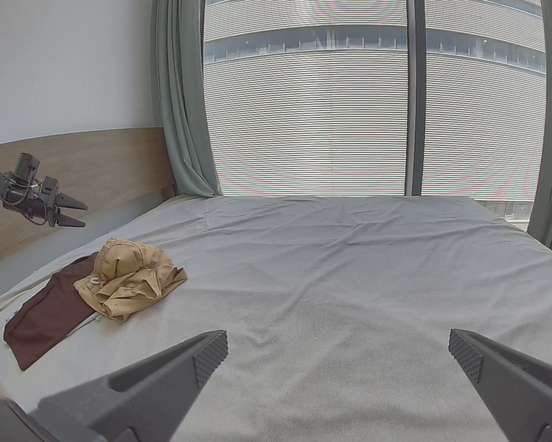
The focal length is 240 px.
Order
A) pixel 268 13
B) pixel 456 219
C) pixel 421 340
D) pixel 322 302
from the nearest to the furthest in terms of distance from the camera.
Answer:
pixel 421 340 → pixel 322 302 → pixel 456 219 → pixel 268 13

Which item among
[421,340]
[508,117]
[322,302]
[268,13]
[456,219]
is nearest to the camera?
[421,340]

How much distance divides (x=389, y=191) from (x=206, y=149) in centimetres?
122.9

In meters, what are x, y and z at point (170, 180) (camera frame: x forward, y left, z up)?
(1.649, 0.739, 0.272)

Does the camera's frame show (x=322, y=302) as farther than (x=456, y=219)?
No

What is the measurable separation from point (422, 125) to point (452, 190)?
1.522 feet

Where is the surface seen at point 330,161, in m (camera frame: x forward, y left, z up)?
(1.487, -0.340, 0.382)

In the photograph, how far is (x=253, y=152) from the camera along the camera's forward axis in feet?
5.16

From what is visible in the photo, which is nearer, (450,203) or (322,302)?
(322,302)

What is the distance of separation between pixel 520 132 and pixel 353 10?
1.35 meters

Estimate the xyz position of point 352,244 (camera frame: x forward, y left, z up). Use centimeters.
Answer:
(77.8, -25.5, -8.2)

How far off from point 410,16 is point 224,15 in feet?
3.97

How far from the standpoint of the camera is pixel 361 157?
1436mm

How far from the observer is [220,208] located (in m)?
1.35

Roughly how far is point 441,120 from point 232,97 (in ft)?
4.34

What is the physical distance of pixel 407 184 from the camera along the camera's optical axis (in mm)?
1359

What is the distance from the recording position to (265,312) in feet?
1.72

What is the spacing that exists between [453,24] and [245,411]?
1.92m

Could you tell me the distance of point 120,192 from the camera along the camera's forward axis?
4.140 feet

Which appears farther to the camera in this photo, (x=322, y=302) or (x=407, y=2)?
(x=407, y=2)

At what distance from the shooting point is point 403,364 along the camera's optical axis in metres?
0.33

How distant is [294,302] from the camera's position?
0.54 meters

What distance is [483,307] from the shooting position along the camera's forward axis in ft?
1.25
